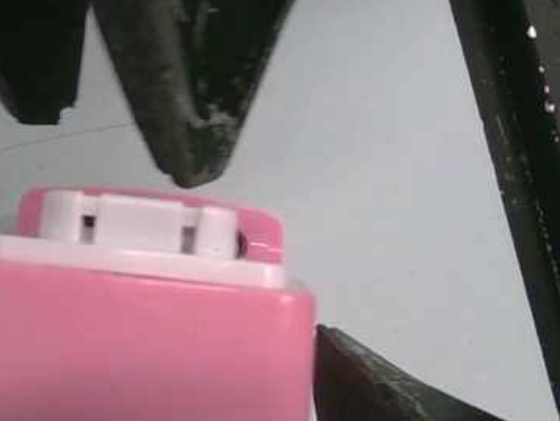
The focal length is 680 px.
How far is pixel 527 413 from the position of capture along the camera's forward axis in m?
0.280

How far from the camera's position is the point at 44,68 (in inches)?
4.31

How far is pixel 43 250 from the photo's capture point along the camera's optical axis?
0.070 meters

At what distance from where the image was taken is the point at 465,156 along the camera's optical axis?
296mm

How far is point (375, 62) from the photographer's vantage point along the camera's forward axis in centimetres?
29.6

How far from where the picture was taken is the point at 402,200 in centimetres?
28.7

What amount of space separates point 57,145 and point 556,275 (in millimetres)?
208

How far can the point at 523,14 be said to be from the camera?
0.310 m

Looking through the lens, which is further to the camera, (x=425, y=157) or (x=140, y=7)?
(x=425, y=157)

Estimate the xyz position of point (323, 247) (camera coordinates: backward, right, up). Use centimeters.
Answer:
(-27.6, 1.6, -1.5)

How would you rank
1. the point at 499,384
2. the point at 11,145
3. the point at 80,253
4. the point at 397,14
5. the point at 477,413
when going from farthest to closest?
the point at 397,14, the point at 499,384, the point at 11,145, the point at 477,413, the point at 80,253

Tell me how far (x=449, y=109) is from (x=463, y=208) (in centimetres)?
4.2

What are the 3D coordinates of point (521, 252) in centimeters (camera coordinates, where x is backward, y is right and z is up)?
(-29.4, 9.5, -1.8)

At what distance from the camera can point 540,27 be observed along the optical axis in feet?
1.018

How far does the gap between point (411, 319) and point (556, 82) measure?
0.382ft

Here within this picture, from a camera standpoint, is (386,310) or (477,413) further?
(386,310)

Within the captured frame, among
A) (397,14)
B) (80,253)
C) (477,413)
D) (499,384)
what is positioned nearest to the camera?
(80,253)

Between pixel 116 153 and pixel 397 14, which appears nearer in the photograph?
pixel 116 153

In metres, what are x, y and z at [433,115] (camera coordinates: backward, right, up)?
(-0.297, 0.061, 0.038)

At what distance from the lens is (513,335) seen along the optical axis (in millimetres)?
285

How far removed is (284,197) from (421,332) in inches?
2.96

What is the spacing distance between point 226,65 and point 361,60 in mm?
212

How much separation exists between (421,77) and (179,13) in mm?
234
